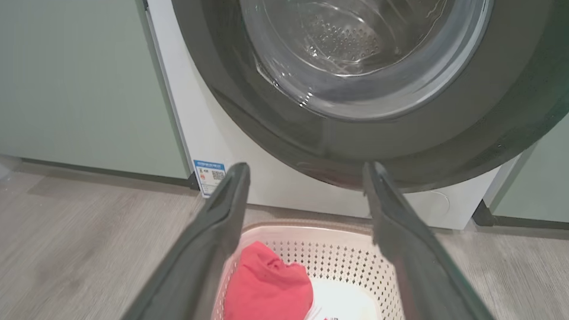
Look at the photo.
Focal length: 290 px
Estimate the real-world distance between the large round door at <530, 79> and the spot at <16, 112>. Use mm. roughly 944 millimetres
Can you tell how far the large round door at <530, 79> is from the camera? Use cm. roughly 31.8 centimetres
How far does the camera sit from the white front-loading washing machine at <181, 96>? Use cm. roughly 53.0 centimetres
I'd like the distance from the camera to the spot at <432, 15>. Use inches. roughly 14.3 inches
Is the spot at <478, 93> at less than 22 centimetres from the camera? no
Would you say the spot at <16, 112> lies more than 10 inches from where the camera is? yes
